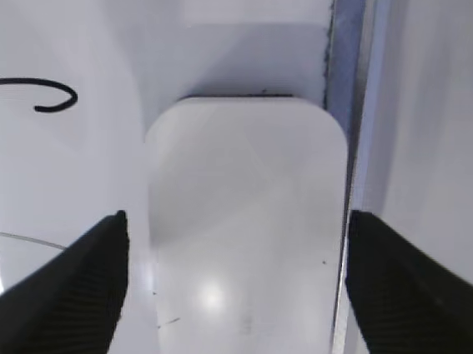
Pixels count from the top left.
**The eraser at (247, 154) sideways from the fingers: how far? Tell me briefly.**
From here, 4 millimetres right.

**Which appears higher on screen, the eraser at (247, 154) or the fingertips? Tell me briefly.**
The eraser at (247, 154) is higher in the picture.

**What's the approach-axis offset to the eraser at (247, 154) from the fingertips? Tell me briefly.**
The eraser at (247, 154): 12 millimetres.

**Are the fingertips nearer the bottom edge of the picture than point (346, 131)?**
Yes.

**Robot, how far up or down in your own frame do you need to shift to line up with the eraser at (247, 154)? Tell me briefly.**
Jog 23 millimetres up.

